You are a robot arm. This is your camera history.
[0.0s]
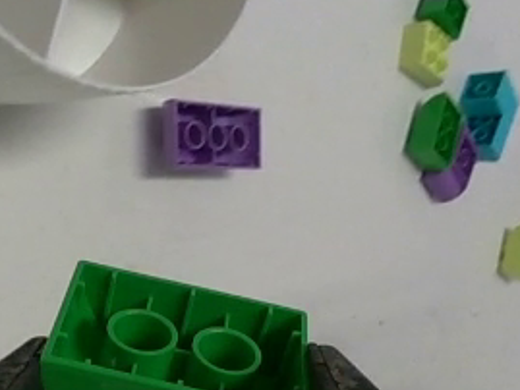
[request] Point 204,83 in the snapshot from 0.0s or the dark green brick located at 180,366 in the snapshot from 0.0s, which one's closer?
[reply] dark green brick located at 180,366 in the snapshot from 0.0s
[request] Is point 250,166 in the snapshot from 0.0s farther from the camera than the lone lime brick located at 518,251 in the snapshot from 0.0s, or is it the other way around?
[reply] lone lime brick located at 518,251 in the snapshot from 0.0s
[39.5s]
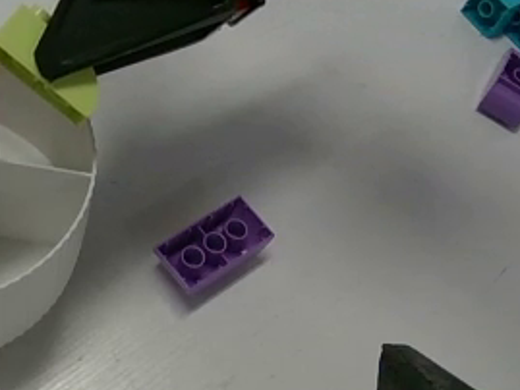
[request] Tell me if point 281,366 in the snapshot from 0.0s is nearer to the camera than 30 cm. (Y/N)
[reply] Y
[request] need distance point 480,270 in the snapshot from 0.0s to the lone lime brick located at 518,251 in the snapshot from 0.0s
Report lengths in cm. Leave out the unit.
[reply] 5.2
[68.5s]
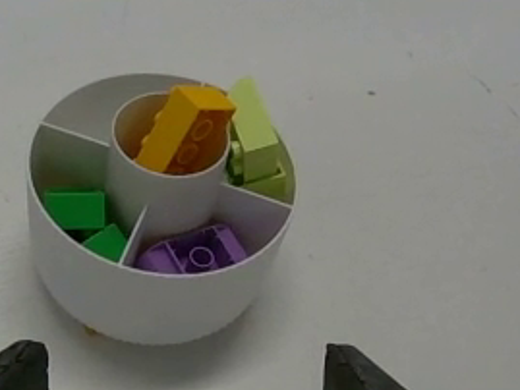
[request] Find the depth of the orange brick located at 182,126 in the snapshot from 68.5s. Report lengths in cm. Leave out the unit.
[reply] 38.4
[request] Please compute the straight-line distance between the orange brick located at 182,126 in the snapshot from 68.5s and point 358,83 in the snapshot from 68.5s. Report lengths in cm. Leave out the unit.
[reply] 29.8
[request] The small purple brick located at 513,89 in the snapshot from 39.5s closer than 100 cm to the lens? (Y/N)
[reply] Y
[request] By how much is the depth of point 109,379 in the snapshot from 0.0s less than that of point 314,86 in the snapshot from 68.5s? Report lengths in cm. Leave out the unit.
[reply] 51.2
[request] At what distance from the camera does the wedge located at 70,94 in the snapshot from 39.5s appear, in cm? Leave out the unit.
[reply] 31.0
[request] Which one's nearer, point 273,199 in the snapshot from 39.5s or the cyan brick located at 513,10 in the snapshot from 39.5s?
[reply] point 273,199 in the snapshot from 39.5s
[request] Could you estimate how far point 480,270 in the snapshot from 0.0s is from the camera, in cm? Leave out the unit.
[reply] 67.7
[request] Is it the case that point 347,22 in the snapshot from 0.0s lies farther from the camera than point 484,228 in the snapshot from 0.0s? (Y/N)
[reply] N
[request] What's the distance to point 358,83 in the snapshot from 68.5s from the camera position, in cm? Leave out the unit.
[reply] 65.1
